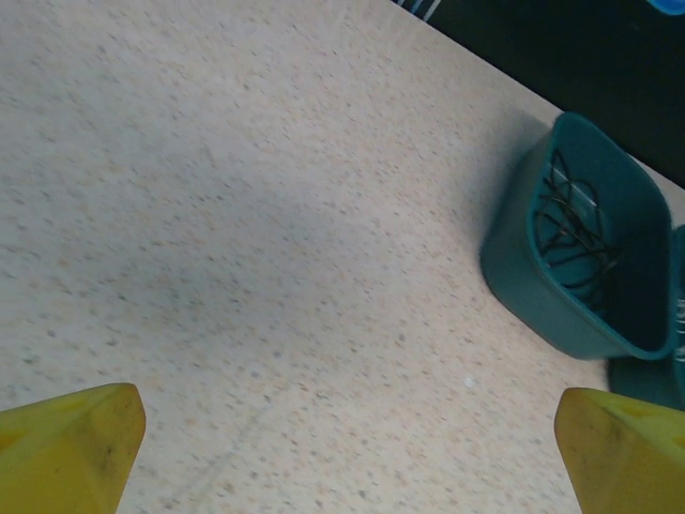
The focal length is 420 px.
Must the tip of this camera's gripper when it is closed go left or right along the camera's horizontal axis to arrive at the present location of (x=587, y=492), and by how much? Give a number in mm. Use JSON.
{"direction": "right", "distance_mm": 48}

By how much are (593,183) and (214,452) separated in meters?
0.475

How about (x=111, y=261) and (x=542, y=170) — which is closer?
(x=111, y=261)

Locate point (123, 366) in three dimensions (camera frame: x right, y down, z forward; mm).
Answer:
(-116, 59, 220)

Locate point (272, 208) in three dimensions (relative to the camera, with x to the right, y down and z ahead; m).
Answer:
(-0.050, -0.035, 0.301)

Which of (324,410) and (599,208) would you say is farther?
(599,208)

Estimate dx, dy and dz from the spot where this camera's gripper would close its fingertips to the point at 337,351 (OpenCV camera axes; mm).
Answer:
(-4, 29, 184)

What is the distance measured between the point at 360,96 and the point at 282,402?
0.284m

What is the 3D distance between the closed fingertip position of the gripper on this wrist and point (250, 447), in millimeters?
163

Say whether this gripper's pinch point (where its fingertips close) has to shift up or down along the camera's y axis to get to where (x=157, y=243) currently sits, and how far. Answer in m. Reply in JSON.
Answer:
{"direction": "up", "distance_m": 0.042}

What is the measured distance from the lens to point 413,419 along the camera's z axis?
0.280 metres

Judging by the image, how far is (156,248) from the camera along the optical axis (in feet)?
0.831

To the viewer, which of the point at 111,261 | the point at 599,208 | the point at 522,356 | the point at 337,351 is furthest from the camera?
the point at 599,208

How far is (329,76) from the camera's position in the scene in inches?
15.21

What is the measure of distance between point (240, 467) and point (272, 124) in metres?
0.245

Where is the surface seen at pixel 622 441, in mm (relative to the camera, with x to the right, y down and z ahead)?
(49, 32, 72)

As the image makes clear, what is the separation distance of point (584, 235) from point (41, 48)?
0.514 metres

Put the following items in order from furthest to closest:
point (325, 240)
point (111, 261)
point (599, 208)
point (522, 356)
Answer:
1. point (599, 208)
2. point (522, 356)
3. point (325, 240)
4. point (111, 261)

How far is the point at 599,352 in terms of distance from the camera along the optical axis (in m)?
0.332

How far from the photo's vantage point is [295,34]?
1.283 ft

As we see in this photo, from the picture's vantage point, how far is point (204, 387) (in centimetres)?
23.3

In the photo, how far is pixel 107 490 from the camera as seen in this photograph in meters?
0.081

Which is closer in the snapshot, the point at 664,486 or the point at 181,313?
the point at 664,486

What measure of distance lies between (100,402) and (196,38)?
337 mm

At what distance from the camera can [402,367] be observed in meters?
0.293

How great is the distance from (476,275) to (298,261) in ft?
0.541

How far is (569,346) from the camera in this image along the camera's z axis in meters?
0.346
